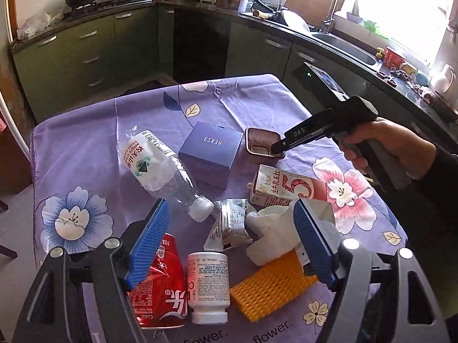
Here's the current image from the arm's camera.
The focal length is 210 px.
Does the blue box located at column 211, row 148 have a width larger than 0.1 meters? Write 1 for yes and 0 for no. 0
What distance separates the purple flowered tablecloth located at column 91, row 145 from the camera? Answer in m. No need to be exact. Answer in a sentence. Its depth is about 0.33 meters.
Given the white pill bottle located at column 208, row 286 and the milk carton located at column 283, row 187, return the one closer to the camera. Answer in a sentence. The white pill bottle is closest.
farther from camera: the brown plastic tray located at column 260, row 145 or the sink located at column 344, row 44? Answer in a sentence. The sink is the farther one.
